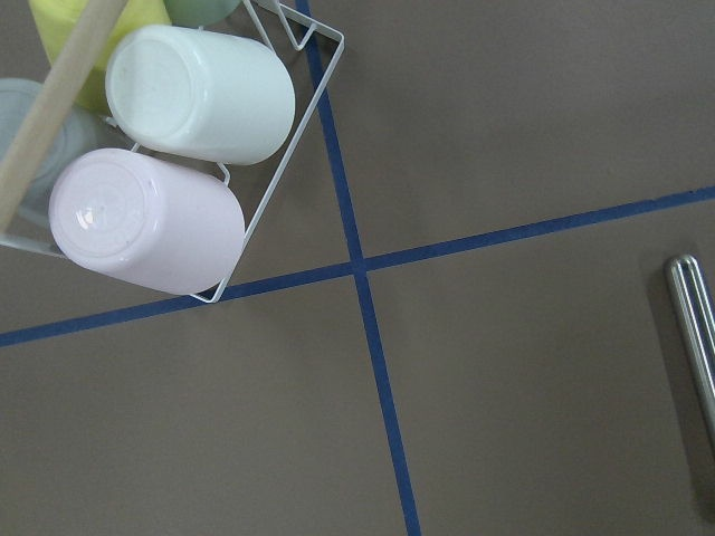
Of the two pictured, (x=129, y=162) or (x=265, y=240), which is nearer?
(x=129, y=162)

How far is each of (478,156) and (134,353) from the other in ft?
0.984

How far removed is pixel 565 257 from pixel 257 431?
0.267 m

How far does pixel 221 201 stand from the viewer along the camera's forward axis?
28.5 cm

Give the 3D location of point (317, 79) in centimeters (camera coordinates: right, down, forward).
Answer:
(-3.1, -14.8, 40.2)

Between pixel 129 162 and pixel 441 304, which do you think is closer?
pixel 129 162

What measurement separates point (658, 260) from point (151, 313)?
1.275 feet

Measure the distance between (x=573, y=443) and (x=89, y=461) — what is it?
36.0 centimetres

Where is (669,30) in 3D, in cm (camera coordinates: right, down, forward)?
(24.8, -19.1, 41.0)

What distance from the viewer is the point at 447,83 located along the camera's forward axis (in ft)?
1.326

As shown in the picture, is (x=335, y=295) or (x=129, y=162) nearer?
(x=129, y=162)

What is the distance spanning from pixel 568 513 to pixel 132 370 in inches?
13.45

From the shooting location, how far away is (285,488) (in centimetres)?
38.4

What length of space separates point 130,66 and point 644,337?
0.387 m

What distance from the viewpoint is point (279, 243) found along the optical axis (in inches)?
15.53

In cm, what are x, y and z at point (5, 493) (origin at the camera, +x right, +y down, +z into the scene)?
(-26.0, 16.4, 38.0)

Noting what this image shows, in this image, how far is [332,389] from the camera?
38.9 centimetres

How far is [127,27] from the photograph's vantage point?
0.815 feet

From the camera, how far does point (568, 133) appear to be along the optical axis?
40.4cm

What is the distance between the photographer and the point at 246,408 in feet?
1.268

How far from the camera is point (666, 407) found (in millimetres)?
392
